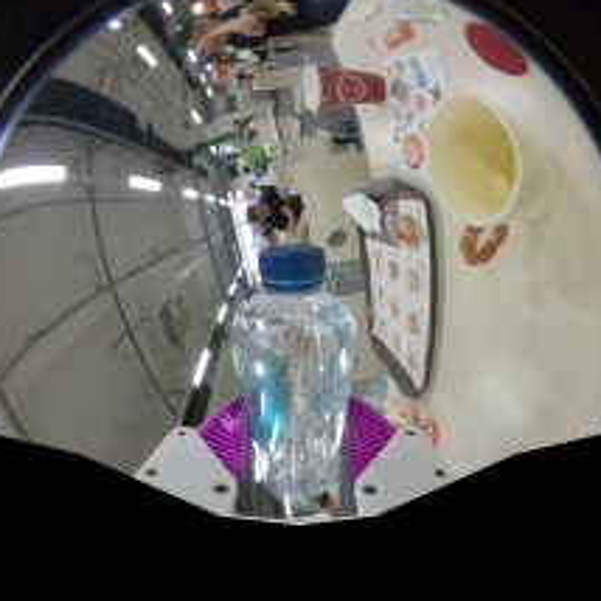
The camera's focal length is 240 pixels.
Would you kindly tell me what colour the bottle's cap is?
The bottle's cap is blue.

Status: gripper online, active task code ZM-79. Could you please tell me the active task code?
The active task code is ZM-79.

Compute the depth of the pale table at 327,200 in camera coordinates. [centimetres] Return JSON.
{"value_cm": 68}

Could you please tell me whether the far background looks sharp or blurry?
The far background looks rather blurry.

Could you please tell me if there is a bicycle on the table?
No, there isn't.

